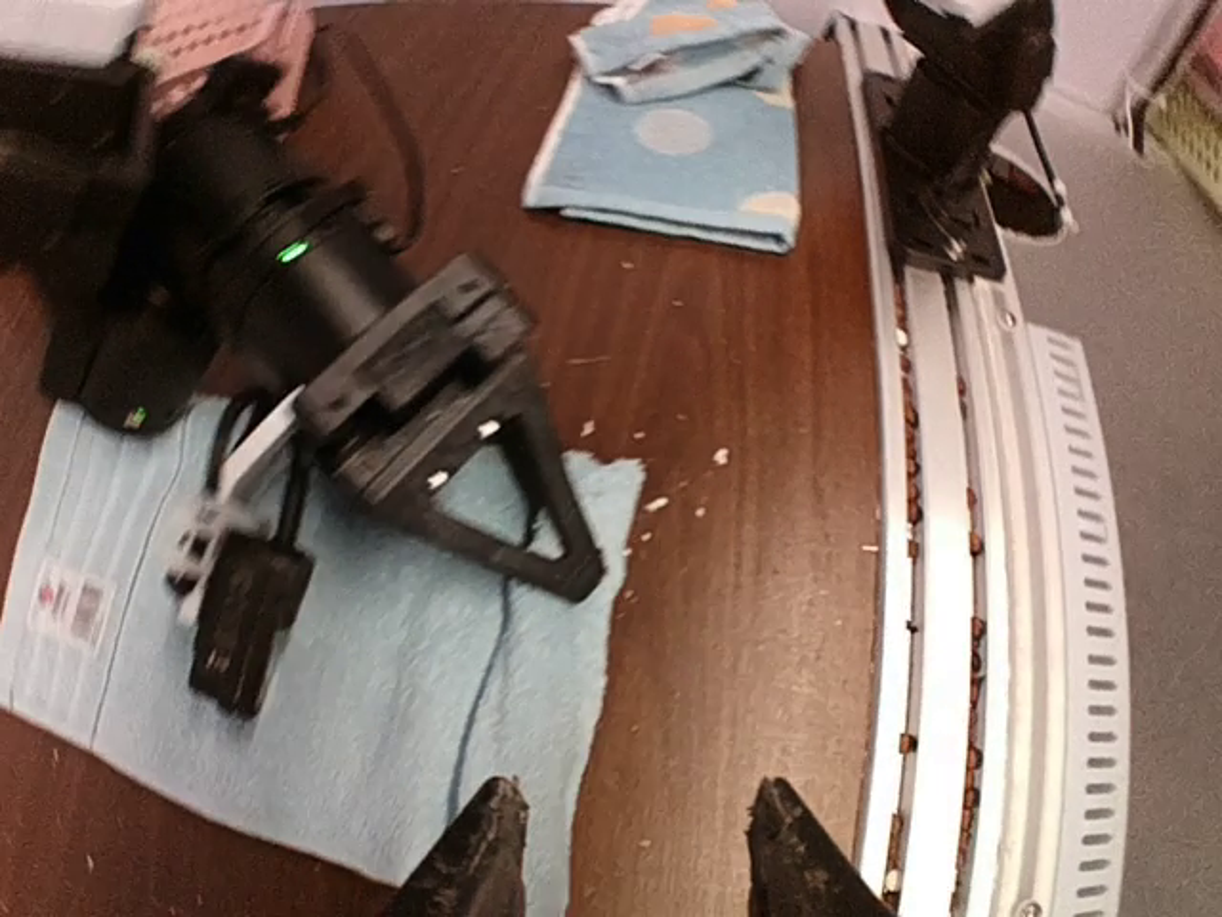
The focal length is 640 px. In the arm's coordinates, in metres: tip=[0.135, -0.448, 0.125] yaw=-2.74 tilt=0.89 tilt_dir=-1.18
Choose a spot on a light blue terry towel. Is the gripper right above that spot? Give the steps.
Light blue terry towel: pixel (417, 688)
Spot straight below the gripper: (624, 793)
Error right in the picture ≈ -0.071 m
Error up in the picture ≈ 0.031 m
Picture right, in the arm's axes = (cos(yaw), sin(yaw)) = (cos(-2.74), sin(-2.74)) = (-0.920, -0.391)
Picture up, in the arm's axes = (-sin(yaw), cos(yaw)) = (0.391, -0.920)
Move = error right × picture right + error up × picture up = -0.071 × (-0.920, -0.391) + 0.031 × (0.391, -0.920) = (0.077, -0.001) m
New position = tip + move = (0.135, -0.448) + (0.077, -0.001) = (0.212, -0.449) m
Length of the move = √(0.077² + (-0.001)²) = 0.077 m
Lined up (within 0.02 m)? 0.077 ≥ 0.02, so no
